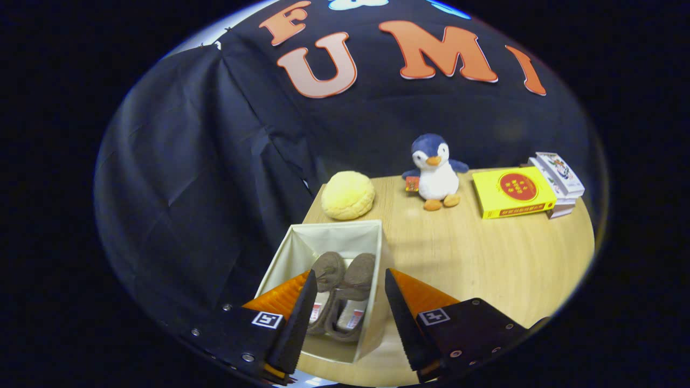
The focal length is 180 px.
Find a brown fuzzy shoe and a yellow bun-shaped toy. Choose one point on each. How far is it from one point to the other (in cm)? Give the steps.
Brown fuzzy shoe: pixel (329, 265), depth ≈ 34.2 cm
Yellow bun-shaped toy: pixel (348, 194), depth ≈ 47.0 cm
Gap in the image plane ≈ 17.7 cm
Depth gap = 47.0 − 34.2 = 12.8 cm
Straight-line distance = √(gap in the image plane² + depth gap²) = √(17.7² + 12.8²) = 21.8 cm
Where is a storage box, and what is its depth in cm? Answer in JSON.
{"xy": [356, 237], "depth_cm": 32.1}
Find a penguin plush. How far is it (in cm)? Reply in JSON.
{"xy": [437, 168], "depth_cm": 40.7}
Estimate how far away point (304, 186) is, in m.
0.976
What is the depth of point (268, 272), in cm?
26.4
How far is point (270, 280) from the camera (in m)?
0.263
